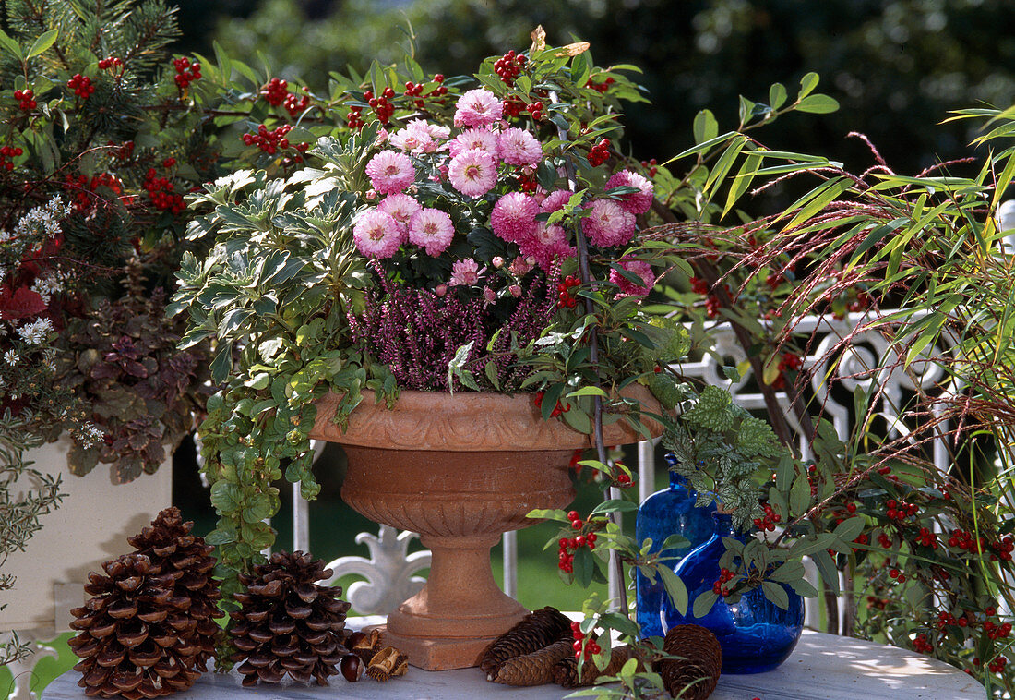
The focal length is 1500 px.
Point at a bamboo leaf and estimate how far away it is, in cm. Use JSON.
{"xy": [817, 200], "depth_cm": 136.2}
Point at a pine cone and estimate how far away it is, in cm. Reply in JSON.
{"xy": [194, 577], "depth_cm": 136.6}
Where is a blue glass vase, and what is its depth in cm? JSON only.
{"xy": [661, 527], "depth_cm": 153.3}
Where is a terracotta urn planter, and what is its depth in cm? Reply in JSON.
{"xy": [454, 500], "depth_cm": 141.5}
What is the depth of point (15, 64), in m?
1.583
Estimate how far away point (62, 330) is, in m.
1.563
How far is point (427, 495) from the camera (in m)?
1.415
